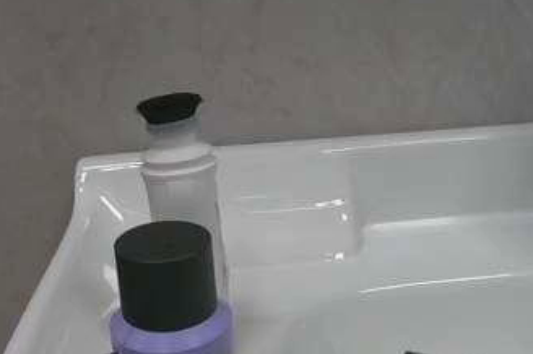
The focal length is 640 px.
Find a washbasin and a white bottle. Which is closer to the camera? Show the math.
Washbasin: pixel (377, 247), depth: about 48.8 cm
White bottle: pixel (179, 163), depth: about 31.7 cm
Depths: 31.7 < 48.8
Answer: white bottle
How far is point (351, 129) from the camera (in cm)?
52.2
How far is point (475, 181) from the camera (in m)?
0.51
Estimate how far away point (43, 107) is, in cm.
50.4
